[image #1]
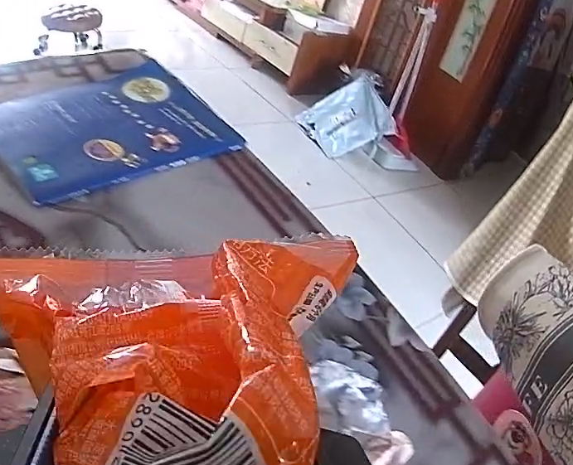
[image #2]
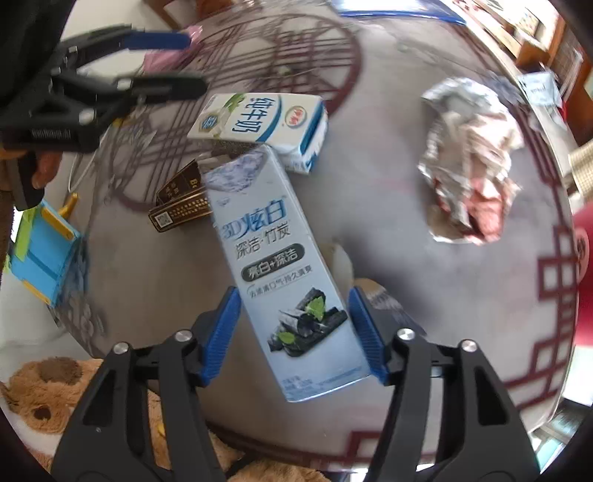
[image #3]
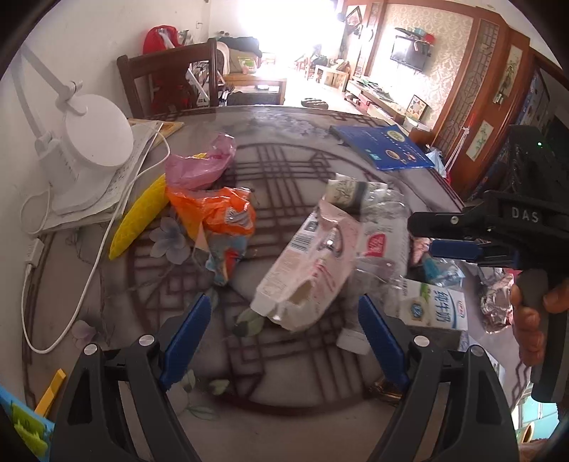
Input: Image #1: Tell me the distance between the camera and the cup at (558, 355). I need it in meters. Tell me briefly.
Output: The cup at (558, 355) sits 0.160 metres from the camera.
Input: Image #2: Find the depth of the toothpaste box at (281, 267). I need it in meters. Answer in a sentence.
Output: The toothpaste box at (281, 267) lies at roughly 0.112 metres from the camera.
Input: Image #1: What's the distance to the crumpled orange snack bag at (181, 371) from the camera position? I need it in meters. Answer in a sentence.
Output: In camera coordinates, the crumpled orange snack bag at (181, 371) has a depth of 0.092 metres.
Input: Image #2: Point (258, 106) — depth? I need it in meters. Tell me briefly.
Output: Point (258, 106) has a depth from the camera of 0.157 metres.
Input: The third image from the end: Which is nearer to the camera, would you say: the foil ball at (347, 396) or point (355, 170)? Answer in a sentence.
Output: The foil ball at (347, 396) and point (355, 170) differ in depth, and the closer of them is the foil ball at (347, 396).
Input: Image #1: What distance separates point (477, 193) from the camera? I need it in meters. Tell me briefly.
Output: Point (477, 193) lies at roughly 2.518 metres from the camera.
